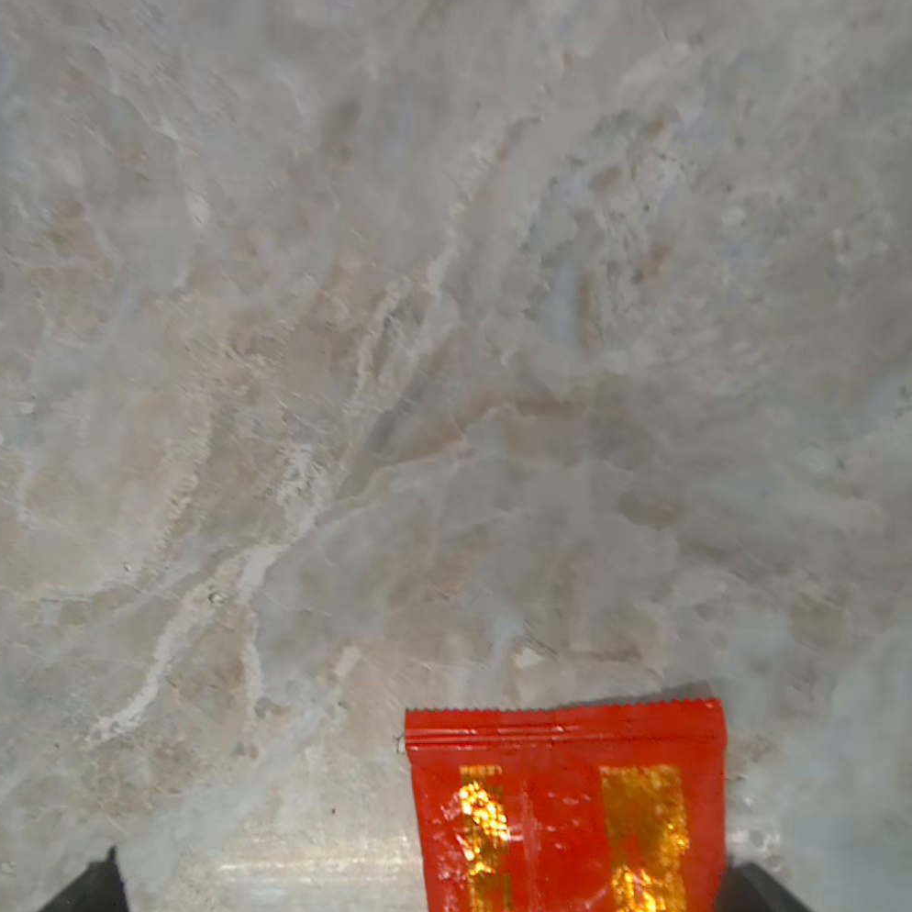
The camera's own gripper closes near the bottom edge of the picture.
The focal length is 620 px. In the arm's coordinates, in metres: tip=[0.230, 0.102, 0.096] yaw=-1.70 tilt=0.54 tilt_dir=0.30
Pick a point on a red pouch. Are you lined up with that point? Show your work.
Red pouch: at (566, 804)
Spot straight below the gripper: (486, 748)
Gap right in the image ≈ 0.022 m
Gap up in the image ≈ -0.011 m
Image right, in the arm's axes = (cos(yaw), sin(yaw)) = (cos(-1.70), sin(-1.70)) = (-0.129, -0.992)
Image up, in the arm's axes = (-sin(yaw), cos(yaw)) = (0.992, -0.129)
Move = gap right × image right + gap up × image up = 0.022 × (-0.129, -0.992) + (-0.011) × (0.992, -0.129) = (-0.014, -0.020) m
Target = tip + move = (0.230, 0.102) + (-0.014, -0.020) = (0.216, 0.082) m
Length of the move = √((-0.014)² + (-0.020)²) = 0.024 m
Lined up (within 0.02 m)? 0.024 ≥ 0.02, so no
